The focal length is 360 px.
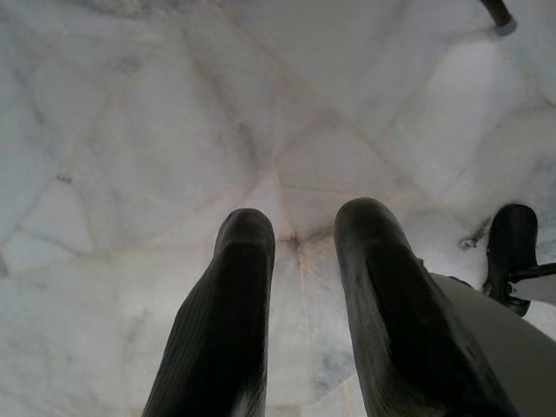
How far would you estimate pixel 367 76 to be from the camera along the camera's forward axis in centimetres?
63.1

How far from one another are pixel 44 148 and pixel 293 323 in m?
0.588

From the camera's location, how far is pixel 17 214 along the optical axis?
2.315 feet

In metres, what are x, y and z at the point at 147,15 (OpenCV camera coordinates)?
(-0.249, -0.365, 0.666)

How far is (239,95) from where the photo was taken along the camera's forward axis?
64.7 centimetres

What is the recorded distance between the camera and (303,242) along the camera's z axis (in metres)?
0.656

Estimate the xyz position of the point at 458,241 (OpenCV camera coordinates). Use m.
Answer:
(0.314, 0.057, 0.624)

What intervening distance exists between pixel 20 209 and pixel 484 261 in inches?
34.74

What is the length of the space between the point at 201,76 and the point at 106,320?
0.503m

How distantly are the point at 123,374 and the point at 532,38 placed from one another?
96.3 cm

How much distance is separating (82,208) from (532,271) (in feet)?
2.548

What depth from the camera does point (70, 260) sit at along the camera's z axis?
699 millimetres

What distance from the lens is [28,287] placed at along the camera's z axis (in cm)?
71.3

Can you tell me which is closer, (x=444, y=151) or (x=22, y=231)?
(x=444, y=151)

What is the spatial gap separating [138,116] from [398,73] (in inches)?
18.89

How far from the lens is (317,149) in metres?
0.640

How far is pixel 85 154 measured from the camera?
2.236 feet

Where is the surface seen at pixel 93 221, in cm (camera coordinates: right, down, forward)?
(-36.1, 2.4, 68.9)

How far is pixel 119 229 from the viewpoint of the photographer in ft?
2.244
